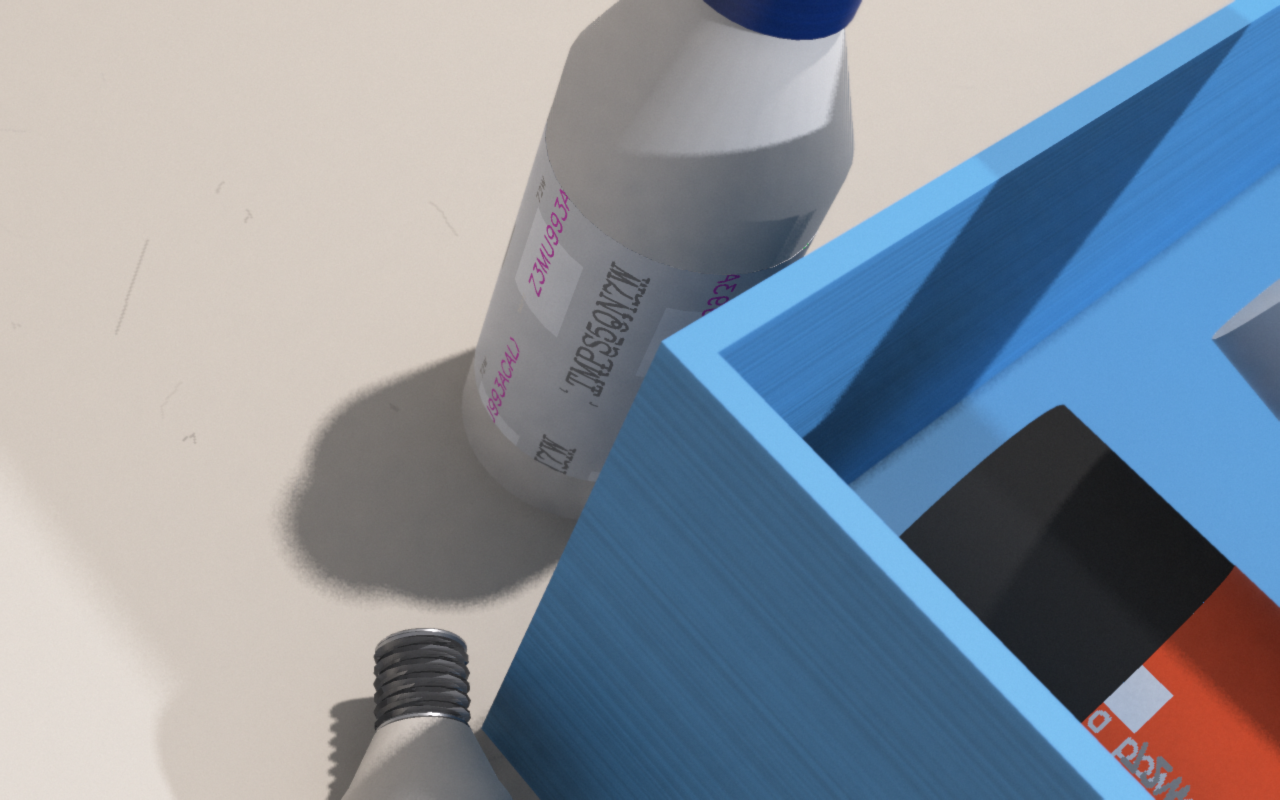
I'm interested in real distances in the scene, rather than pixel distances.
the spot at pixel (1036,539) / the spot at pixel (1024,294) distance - 8.5 cm
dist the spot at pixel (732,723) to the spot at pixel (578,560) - 3.4 cm
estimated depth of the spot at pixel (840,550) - 18.4 cm
